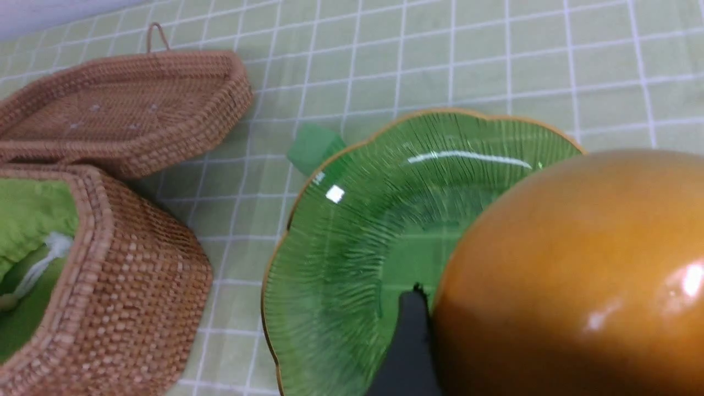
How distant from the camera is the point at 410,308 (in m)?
0.103

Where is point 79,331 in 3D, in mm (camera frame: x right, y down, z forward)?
(-175, 77, 311)

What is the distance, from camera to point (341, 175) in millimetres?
380

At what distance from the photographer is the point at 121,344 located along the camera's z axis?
34.2 cm

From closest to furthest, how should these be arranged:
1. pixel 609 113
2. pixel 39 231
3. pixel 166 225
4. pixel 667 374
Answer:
pixel 667 374 → pixel 609 113 → pixel 166 225 → pixel 39 231

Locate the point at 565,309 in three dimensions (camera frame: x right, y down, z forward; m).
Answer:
(0.032, 0.016, 0.080)

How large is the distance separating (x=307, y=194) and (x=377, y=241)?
0.214ft

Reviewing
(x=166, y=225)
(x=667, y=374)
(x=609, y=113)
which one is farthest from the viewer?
(x=166, y=225)

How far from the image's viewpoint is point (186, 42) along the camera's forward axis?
605mm

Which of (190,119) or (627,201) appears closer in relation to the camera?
(627,201)

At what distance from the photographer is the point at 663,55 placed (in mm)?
375

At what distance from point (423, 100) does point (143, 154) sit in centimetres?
23.6

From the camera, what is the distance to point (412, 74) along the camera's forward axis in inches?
17.97

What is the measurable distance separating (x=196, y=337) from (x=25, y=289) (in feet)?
0.650

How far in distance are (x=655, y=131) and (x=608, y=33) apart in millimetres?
98

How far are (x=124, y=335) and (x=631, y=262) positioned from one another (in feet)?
1.133

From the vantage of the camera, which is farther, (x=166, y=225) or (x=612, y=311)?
(x=166, y=225)

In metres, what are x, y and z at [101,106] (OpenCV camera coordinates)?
(-0.269, -0.104, 0.516)

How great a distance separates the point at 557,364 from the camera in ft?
0.264

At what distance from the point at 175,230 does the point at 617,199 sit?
0.397 metres

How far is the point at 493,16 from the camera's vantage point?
1.483ft

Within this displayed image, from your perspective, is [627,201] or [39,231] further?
[39,231]

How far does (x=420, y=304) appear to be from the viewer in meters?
0.104
